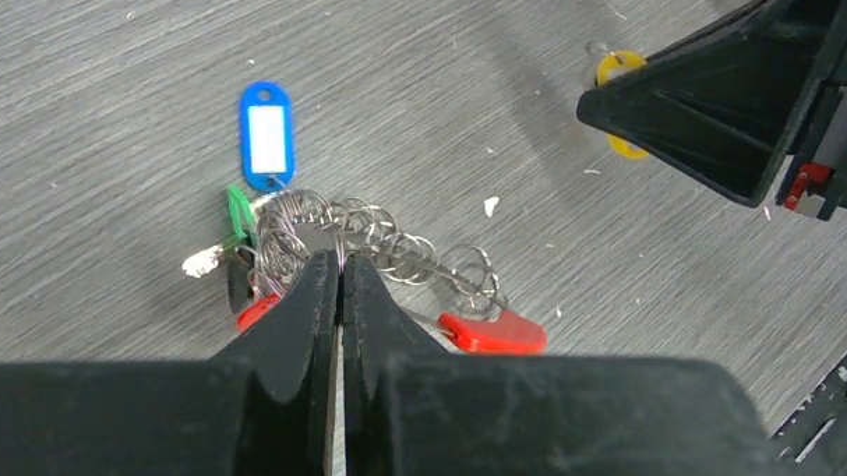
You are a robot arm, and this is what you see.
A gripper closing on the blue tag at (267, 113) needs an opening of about 0.022 m.
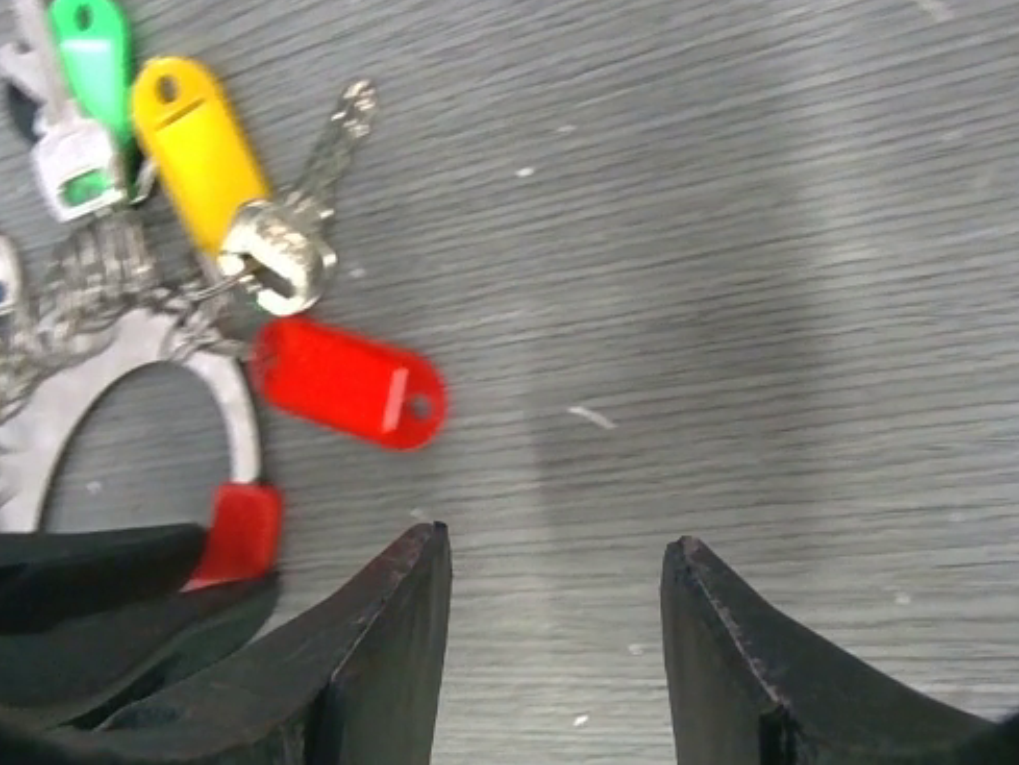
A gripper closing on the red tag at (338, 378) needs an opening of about 0.021 m.
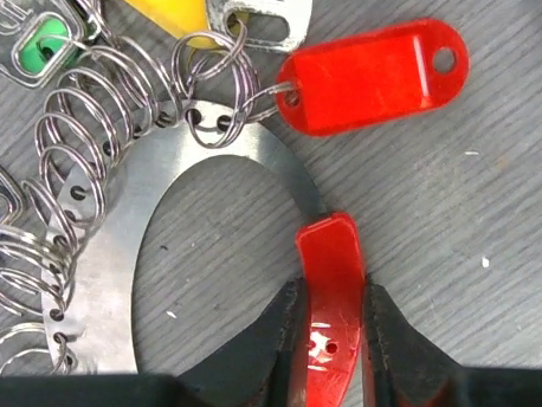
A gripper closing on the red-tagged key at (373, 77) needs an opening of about 0.021 m.
